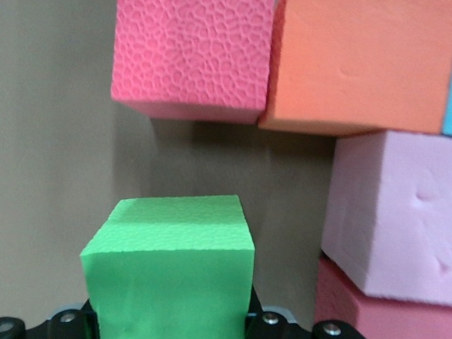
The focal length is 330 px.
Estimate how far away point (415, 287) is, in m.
0.12
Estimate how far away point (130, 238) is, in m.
0.12
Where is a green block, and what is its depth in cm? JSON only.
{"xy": [168, 265], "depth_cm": 11.1}
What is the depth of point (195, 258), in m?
0.11
